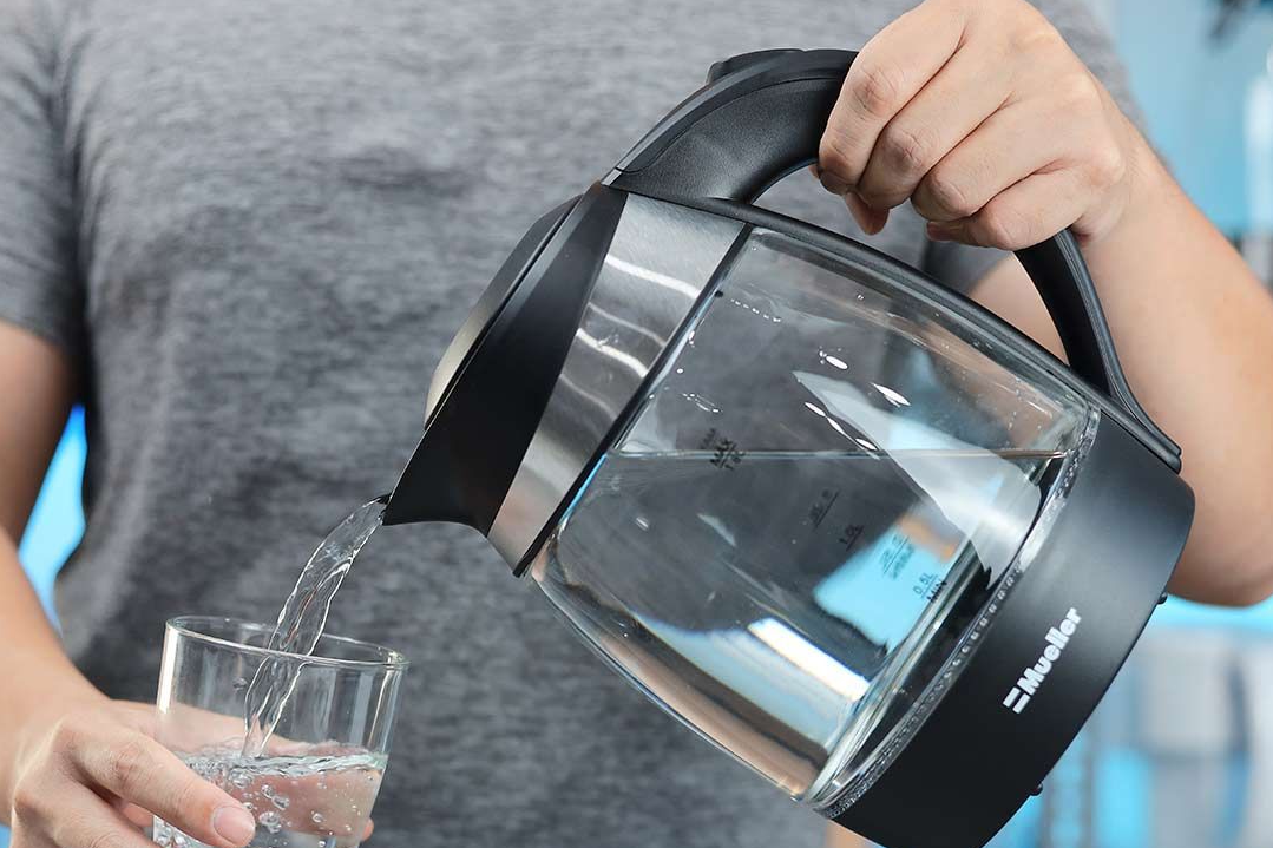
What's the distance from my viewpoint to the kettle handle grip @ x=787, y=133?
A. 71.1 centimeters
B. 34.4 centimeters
A.
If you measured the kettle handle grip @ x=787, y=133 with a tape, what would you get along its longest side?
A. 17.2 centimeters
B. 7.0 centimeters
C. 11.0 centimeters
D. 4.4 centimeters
A.
